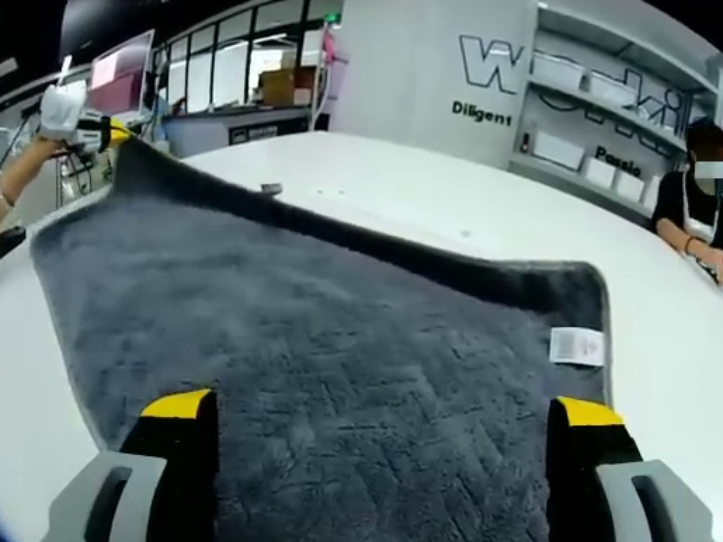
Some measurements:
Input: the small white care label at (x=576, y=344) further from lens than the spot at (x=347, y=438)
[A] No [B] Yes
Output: B
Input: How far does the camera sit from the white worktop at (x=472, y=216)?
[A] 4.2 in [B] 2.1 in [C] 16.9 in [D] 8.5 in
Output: C
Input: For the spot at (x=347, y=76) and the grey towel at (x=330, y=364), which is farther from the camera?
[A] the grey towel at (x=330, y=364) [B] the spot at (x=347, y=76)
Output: B
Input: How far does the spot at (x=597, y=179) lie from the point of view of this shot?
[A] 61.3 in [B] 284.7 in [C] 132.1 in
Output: A
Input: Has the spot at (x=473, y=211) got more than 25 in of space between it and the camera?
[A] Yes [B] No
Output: B
